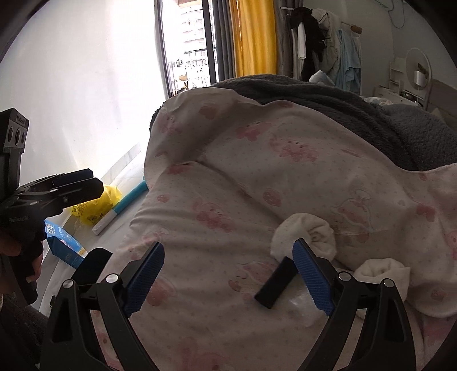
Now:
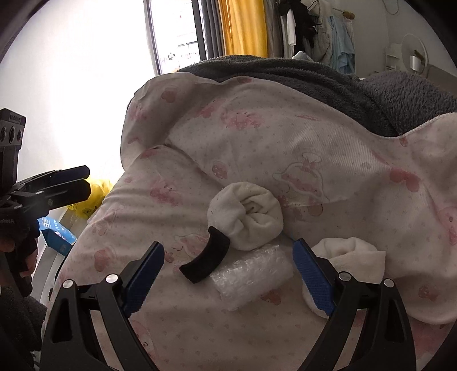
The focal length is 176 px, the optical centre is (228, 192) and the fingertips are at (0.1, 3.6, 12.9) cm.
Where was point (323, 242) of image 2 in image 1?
[367, 263]
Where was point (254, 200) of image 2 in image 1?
[317, 231]
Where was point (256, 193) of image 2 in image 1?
[319, 224]
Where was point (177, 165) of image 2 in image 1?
[216, 185]
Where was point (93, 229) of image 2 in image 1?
[133, 255]
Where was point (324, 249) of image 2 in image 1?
[369, 268]
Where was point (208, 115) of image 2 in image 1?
[254, 139]
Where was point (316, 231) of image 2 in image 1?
[361, 254]
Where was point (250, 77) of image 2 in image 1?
[291, 102]
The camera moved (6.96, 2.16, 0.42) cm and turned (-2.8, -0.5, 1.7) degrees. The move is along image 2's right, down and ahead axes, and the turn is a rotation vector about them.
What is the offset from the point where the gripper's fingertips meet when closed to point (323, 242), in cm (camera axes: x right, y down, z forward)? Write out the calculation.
Match in image 1: (367, 263)
Lens distortion: too large to triangulate
Estimated depth ≈ 12.7 cm
Right of the camera ≈ 7.9 cm
Down from the camera ≈ 4.2 cm
From the fingertips = (right, down, depth) − fingertips = (7.9, 4.2, 12.7) − (0.1, 3.6, 12.9) = (7.8, 0.6, -0.2) cm
Is that point where the fingertips would close? no
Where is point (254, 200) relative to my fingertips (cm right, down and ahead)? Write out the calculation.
Match in image 1: (317, 231)
Lens distortion: too large to triangulate
Estimated depth ≈ 15.2 cm
Right of the camera = (x − centre x) × depth ÷ focal length = (254 − 228) × 15.2 ÷ 176 = 2.2 cm
Down from the camera = (y − centre y) × depth ÷ focal length = (200 − 192) × 15.2 ÷ 176 = 0.7 cm
From the fingertips = (right, down, depth) − fingertips = (2.2, 0.7, 15.2) − (0.1, 3.6, 12.9) = (2.1, -2.9, 2.3) cm
Is that point where the fingertips would close? no
